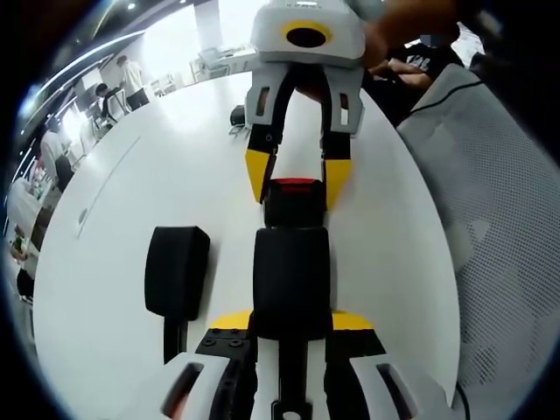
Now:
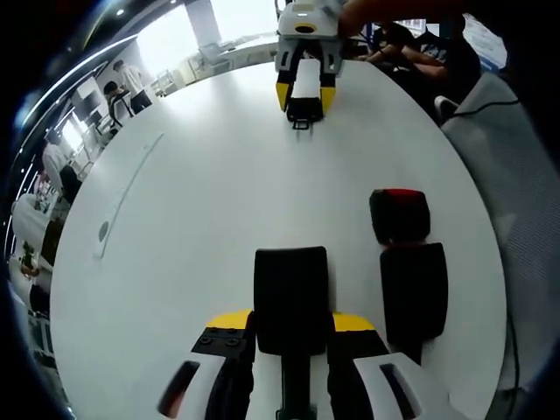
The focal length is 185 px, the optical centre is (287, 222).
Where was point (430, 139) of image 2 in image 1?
[373, 140]
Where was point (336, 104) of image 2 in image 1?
hidden
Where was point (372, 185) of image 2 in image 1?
hidden
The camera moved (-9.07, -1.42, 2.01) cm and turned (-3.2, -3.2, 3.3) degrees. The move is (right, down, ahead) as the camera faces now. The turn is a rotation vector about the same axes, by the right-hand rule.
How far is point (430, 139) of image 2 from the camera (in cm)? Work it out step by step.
Match in image 1: (373, 140)
Lens distortion: too large to triangulate
Depth by eye ≈ 20.5 cm
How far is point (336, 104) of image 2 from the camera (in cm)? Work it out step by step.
Match in image 1: hidden, so can't triangulate
Depth by eye ≈ 25.8 cm
